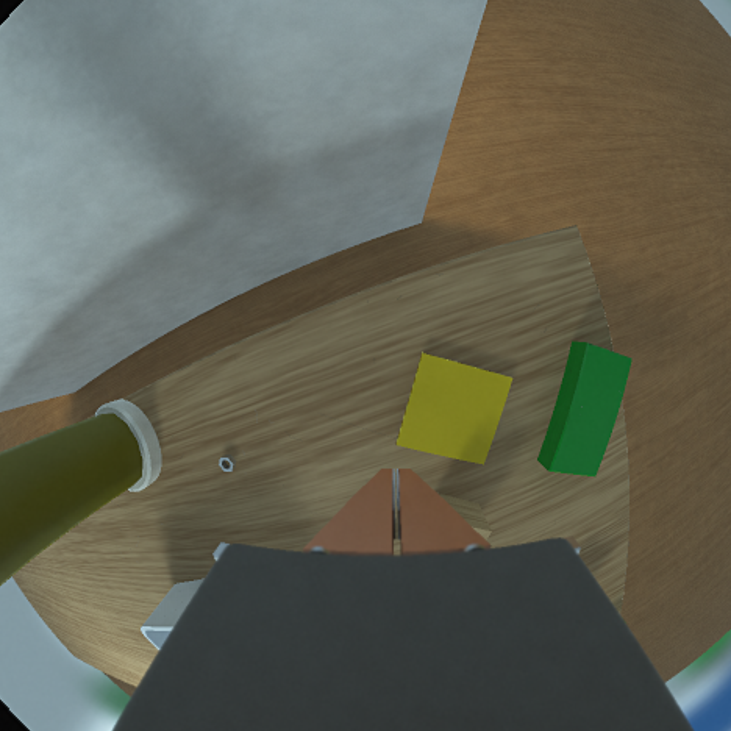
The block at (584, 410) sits 7.7 in from the camera.
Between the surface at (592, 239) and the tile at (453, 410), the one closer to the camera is the tile at (453, 410).
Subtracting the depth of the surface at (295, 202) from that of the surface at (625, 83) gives 7.1 in.
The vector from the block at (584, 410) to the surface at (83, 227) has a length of 22.0 in.
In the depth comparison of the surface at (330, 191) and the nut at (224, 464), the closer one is the nut at (224, 464).
